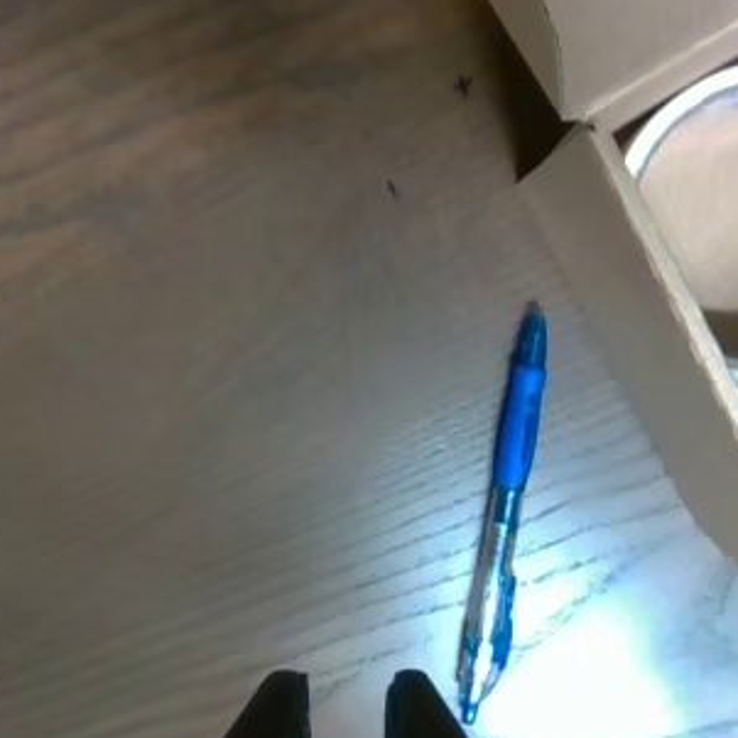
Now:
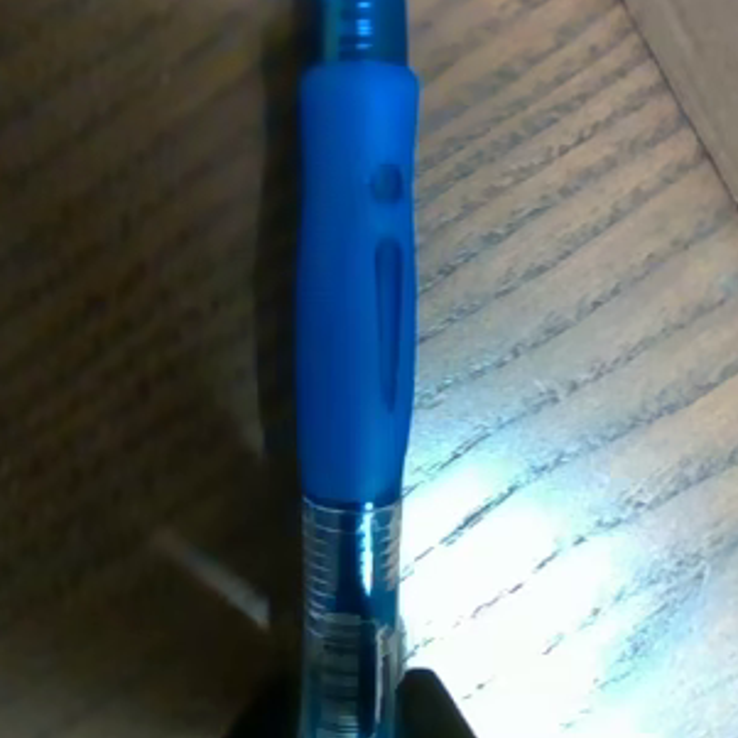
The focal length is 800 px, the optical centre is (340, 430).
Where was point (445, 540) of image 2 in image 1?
[538, 517]
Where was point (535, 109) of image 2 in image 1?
[586, 383]
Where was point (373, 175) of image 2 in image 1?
[528, 399]
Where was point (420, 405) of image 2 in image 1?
[536, 469]
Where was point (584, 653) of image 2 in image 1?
[586, 575]
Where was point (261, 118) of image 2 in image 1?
[500, 377]
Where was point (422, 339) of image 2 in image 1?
[539, 448]
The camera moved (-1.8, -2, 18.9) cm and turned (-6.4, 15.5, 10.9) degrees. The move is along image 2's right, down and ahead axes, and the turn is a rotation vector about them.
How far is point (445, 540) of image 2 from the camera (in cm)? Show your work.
Match in image 1: (538, 517)
Lens distortion: small
With the camera's turn undone = (538, 517) rotated by (6.4, -15.5, -10.9) degrees = (322, 409)
Parallax in y = 409 - 540 = -131 px
Pixels from centre = 409 - 430 = -21 px
Depth = (focal length * move down - pixels from centre * move ahead) / parallax = (800 * (-2) - (-21) * 18.9) / (-131) = (-1600 - (-396.9)) / (-131) = -1203.1 / (-131) = 9.2 cm
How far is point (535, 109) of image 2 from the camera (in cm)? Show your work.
Match in image 1: (586, 383)
Lens distortion: small
With the camera's turn undone = (586, 383) rotated by (6.4, -15.5, -10.9) degrees = (344, 272)
Parallax in x = 344 - 535 = -191 px
Pixels from centre = 344 - 340 = 4 px
Depth = (focal length * move right - pixels from centre * move ahead) / parallax = (800 * (-1.8) - 4 * 18.9) / (-191) = (-1440 - 75.6) / (-191) = -1515.6 / (-191) = 7.9 cm
